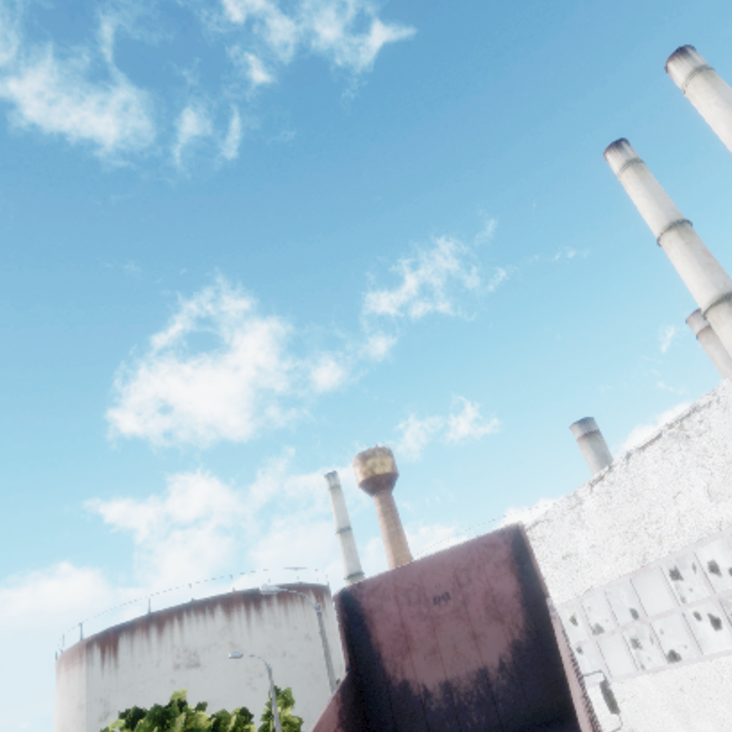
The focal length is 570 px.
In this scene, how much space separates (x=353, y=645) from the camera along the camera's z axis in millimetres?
8747

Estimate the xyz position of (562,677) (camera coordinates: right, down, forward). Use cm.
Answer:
(269, 421, 752)

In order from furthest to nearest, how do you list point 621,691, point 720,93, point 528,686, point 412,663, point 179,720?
point 179,720
point 720,93
point 621,691
point 412,663
point 528,686

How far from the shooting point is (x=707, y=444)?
12856mm

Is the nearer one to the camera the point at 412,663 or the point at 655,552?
the point at 412,663

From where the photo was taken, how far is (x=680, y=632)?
2162cm

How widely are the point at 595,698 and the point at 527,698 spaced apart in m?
12.4

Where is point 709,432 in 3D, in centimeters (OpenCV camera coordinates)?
(823, 159, 1279)

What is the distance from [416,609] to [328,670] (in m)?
19.6

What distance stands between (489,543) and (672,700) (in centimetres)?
1040

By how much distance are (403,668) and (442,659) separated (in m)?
0.60

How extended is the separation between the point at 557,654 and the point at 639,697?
10.8m

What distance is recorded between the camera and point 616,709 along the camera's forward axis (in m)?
9.63

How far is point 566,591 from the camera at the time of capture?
18259 mm

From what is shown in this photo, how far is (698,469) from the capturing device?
13.1 metres

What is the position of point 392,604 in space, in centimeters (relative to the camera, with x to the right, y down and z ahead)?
(47, 364, 883)

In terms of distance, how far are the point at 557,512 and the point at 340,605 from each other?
11.7m

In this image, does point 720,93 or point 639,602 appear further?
point 720,93

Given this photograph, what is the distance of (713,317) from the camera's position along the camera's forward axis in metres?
32.4

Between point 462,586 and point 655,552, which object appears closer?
point 462,586

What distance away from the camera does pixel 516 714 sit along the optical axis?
7.54 metres

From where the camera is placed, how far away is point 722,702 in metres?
13.0

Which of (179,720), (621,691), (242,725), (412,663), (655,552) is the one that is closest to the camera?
(412,663)
